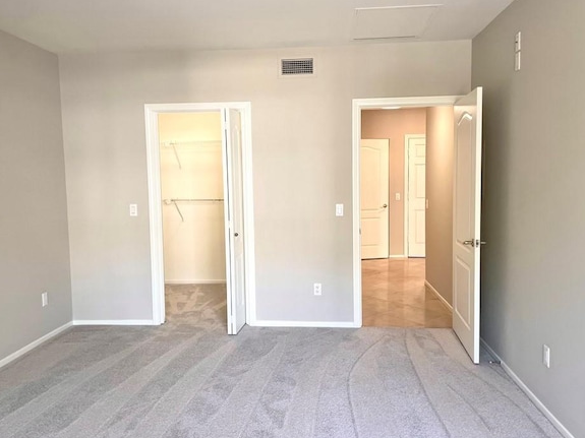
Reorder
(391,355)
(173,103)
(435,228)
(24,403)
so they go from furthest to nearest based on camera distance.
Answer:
1. (435,228)
2. (173,103)
3. (391,355)
4. (24,403)

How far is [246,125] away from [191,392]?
2.38 m

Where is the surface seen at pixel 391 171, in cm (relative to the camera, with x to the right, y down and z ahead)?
(178, -86, 761)

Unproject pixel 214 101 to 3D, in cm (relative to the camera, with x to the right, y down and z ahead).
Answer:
(-74, -111, 395)

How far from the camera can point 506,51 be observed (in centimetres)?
303

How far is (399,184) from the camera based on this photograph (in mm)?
7646

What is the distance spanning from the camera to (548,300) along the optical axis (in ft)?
7.99

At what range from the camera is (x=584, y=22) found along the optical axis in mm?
2089

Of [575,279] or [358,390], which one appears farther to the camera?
[358,390]

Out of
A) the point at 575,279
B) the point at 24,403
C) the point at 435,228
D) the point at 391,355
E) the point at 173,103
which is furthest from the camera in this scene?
the point at 435,228

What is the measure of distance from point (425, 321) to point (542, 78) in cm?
248

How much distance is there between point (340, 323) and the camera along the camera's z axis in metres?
4.01

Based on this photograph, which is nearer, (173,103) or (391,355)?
(391,355)

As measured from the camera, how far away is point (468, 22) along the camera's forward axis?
3.31 m

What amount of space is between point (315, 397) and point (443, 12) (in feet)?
9.37

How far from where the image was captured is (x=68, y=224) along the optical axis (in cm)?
412

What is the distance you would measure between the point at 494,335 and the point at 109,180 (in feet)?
12.1

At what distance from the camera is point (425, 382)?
2868 mm

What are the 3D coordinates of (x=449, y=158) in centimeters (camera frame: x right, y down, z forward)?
(163, -63, 439)

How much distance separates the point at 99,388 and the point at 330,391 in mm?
1568

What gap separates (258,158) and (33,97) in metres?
2.05

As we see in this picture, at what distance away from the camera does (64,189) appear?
4071 mm

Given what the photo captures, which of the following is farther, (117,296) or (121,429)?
(117,296)
